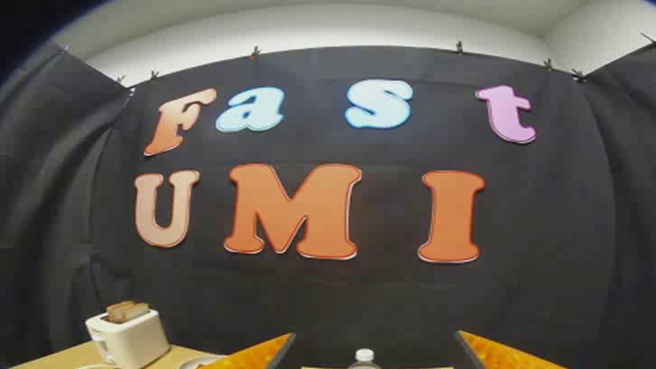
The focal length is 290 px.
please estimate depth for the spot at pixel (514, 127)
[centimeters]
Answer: 66.4
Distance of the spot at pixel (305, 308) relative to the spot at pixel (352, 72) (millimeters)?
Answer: 635
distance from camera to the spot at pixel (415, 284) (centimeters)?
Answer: 62.1
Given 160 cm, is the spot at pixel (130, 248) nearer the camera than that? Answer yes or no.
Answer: yes
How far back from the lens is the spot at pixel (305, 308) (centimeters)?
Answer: 64.4
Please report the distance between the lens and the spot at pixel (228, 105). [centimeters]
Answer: 79.7
